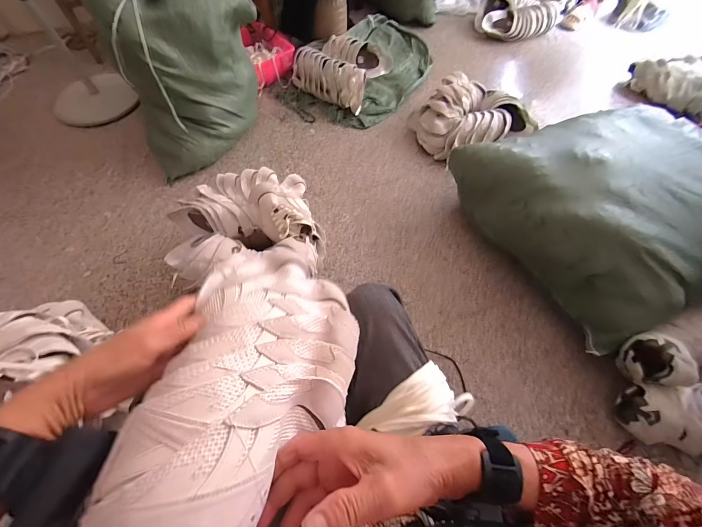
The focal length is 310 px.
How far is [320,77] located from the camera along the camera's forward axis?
144.5cm

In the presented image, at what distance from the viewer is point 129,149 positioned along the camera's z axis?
1305 millimetres

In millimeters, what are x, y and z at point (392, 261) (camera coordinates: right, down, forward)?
(145, -6, 1075)

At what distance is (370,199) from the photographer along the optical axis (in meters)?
1.222

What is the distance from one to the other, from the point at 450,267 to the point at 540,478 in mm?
861

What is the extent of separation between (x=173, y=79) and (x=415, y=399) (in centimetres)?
117.0

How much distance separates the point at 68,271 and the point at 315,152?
3.261 ft

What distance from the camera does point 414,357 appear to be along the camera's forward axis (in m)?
0.472

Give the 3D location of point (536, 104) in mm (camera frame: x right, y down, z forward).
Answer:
(1032, -885, 1713)

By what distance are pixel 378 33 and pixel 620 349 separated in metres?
1.933

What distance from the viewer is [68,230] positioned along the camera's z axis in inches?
43.44

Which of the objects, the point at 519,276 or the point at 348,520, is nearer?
the point at 348,520

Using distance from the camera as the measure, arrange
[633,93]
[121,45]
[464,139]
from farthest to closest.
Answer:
1. [633,93]
2. [464,139]
3. [121,45]

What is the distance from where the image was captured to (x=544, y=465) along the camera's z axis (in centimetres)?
25.4

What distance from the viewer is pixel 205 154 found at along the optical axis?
1.190 m

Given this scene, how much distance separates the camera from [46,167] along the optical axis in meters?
1.245

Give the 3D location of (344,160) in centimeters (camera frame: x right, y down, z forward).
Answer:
(-2.9, -44.1, 131.9)

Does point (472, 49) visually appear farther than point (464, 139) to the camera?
Yes

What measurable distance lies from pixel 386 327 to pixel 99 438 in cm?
34.6

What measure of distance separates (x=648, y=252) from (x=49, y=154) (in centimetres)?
212.7

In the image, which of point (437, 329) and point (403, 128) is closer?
point (437, 329)

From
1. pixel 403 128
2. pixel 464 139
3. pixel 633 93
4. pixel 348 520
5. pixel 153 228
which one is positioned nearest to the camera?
pixel 348 520

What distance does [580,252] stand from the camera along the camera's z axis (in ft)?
2.823
